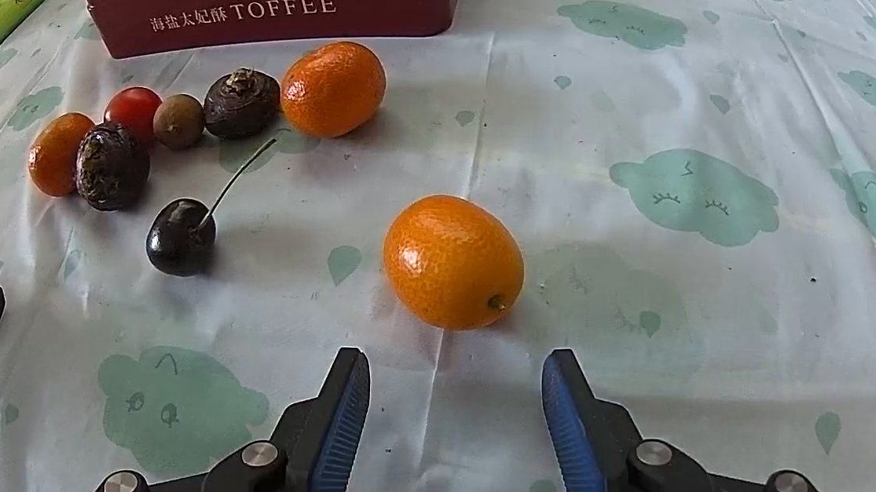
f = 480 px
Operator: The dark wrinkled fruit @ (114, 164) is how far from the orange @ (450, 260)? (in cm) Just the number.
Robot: 14.7
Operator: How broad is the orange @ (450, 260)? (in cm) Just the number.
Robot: 4.0
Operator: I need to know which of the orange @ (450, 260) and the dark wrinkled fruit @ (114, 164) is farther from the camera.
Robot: dark wrinkled fruit
